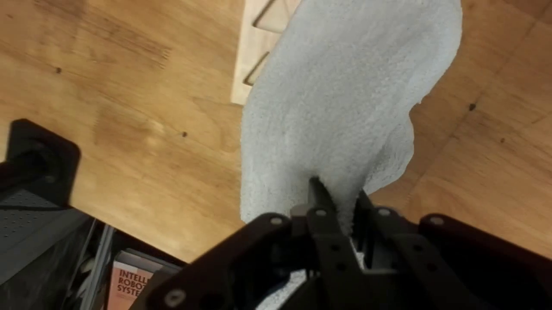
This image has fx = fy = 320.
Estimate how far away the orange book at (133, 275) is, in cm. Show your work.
Actual size: about 11.3 cm
Edges: (116, 255), (143, 288)
Size in the image = sqrt((143 - 116)^2 + (288 - 255)^2) = 43 px
Depth = focal length * actual size / size in the image = 320 * 11.3 / 43 = 84.1 cm
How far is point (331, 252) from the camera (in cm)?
9.0
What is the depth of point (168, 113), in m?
0.316
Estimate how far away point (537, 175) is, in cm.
28.5
